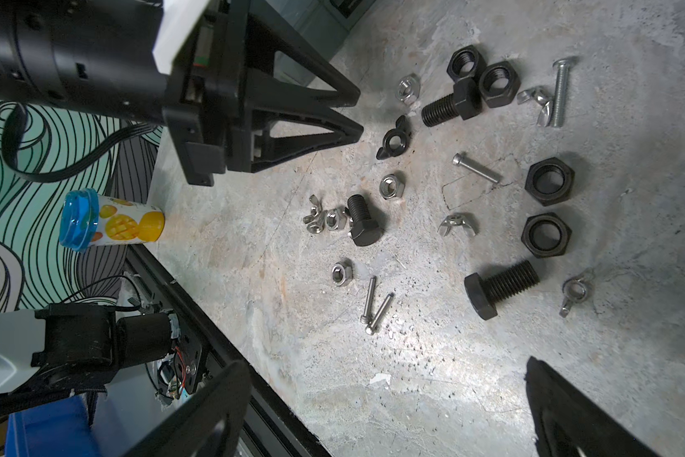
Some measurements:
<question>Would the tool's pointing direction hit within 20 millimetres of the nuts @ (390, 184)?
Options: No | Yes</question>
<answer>Yes</answer>
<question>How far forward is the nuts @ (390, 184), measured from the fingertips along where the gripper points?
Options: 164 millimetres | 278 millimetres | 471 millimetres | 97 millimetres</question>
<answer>164 millimetres</answer>
